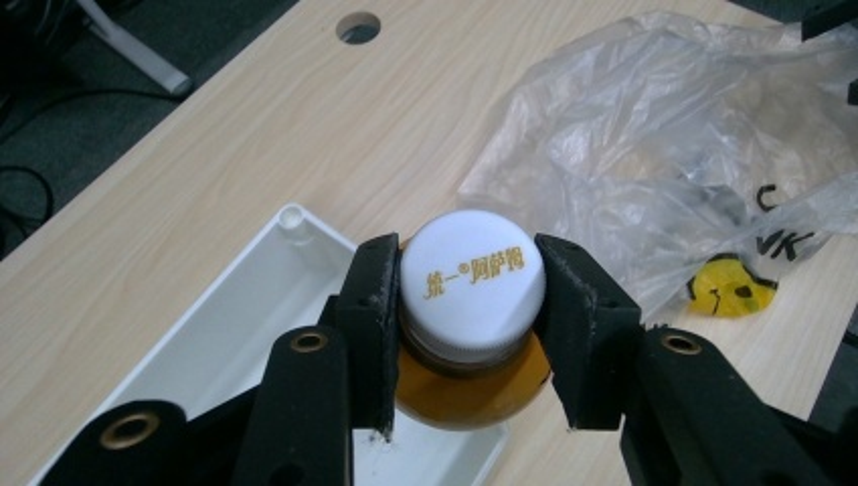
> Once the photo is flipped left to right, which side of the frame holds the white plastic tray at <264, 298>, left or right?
right
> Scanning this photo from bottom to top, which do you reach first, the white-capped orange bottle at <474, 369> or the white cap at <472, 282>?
the white-capped orange bottle
